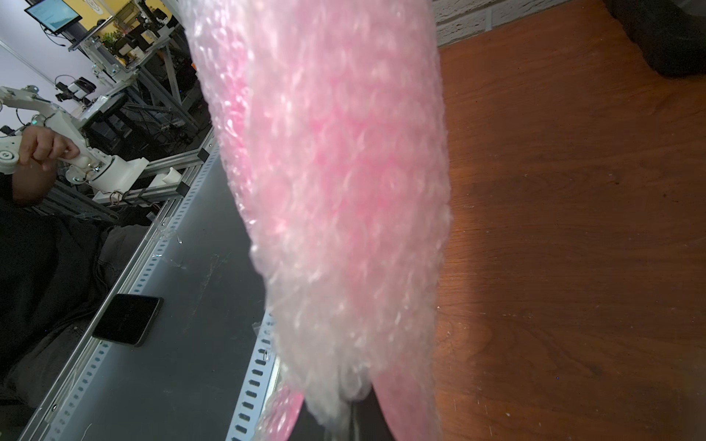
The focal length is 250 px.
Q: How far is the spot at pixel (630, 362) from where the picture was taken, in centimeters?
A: The estimated depth of the spot at pixel (630, 362) from the camera is 18.9 centimeters.
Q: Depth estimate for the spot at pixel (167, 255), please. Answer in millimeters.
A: The camera is separated from the spot at pixel (167, 255) by 549 millimeters.
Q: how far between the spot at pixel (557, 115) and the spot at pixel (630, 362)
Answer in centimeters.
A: The straight-line distance between the spot at pixel (557, 115) and the spot at pixel (630, 362) is 25.8 centimeters.
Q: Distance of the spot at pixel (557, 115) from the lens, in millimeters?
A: From the viewpoint of this photo, the spot at pixel (557, 115) is 310 millimeters away.
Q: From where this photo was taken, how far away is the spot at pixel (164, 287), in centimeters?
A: Looking through the camera, the spot at pixel (164, 287) is about 49.9 centimeters away.
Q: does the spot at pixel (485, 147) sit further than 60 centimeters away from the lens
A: No.
